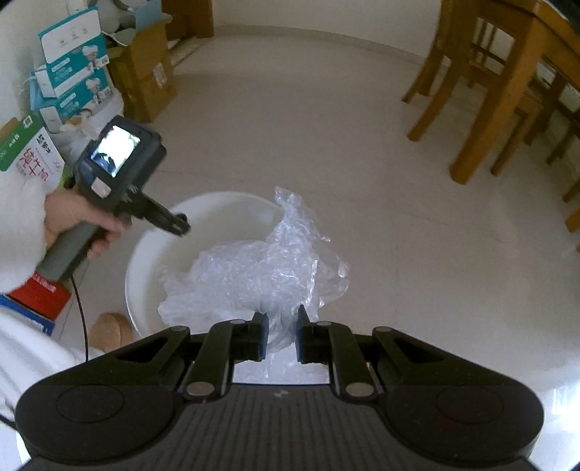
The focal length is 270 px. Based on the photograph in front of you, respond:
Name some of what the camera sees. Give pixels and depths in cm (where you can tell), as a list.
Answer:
- bucket (145, 261): 34.9 cm
- crumpled clear plastic bag (261, 276)

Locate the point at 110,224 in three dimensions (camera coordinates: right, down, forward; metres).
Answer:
(-0.171, -0.024, 0.223)

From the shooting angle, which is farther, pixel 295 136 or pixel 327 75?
pixel 327 75

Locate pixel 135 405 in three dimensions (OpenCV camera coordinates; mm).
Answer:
(-33, 35, 45)

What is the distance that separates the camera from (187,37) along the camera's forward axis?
1.291m

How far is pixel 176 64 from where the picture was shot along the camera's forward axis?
1.129 meters

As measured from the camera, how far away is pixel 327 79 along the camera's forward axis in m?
1.070

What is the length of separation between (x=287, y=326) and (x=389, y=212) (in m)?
0.675

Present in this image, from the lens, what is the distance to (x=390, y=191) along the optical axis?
749 millimetres

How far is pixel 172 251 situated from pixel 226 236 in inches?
4.00

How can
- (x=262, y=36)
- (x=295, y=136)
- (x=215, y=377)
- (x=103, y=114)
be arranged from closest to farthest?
(x=215, y=377) < (x=103, y=114) < (x=295, y=136) < (x=262, y=36)

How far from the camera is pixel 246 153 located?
0.789 metres

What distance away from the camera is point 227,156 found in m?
0.778

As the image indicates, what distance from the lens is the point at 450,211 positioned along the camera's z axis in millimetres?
732

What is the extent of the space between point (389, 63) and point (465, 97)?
0.544 metres

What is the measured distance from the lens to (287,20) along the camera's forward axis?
127.3 cm

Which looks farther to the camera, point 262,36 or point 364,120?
point 262,36

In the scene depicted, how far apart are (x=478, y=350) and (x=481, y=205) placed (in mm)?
527
